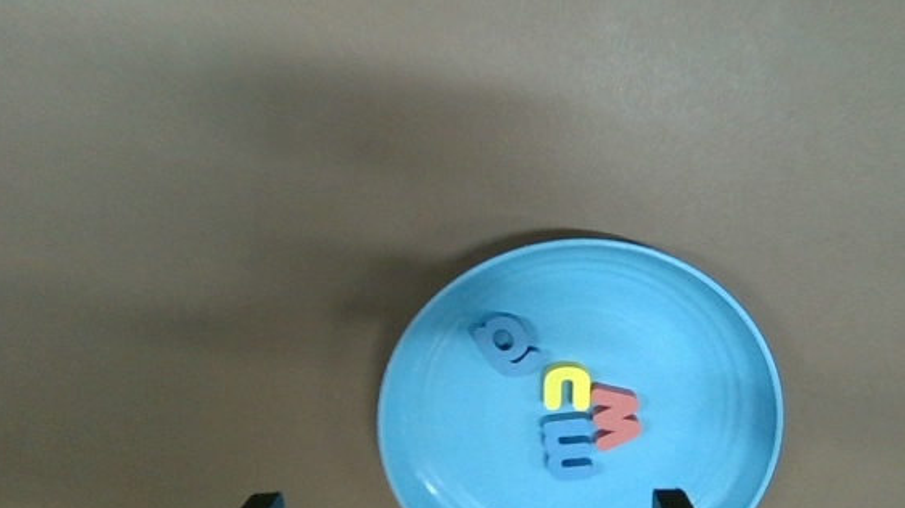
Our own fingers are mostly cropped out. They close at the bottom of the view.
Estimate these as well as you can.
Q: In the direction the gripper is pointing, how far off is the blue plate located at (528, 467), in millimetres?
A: 160mm
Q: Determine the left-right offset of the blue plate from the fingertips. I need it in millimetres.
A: right by 21mm
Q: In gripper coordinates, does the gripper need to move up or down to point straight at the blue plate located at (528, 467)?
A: down
